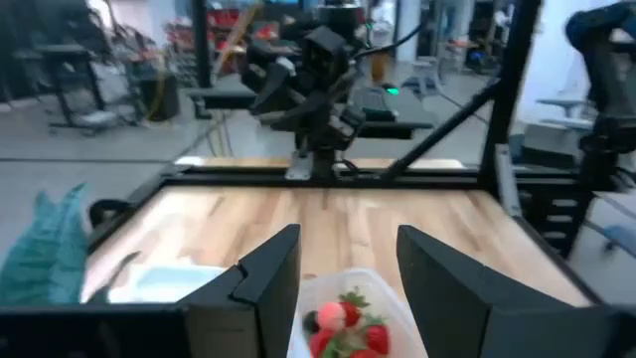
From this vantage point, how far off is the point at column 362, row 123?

The image puts the point at column 362, row 123 at a depth of 16.7 inches.

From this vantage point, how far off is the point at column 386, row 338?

The image puts the point at column 386, row 338 at a depth of 14.0 inches.

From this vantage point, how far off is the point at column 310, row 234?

The image puts the point at column 310, row 234 at a depth of 22.5 inches.

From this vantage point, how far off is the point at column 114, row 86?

The image puts the point at column 114, row 86 at a depth of 145.9 inches.

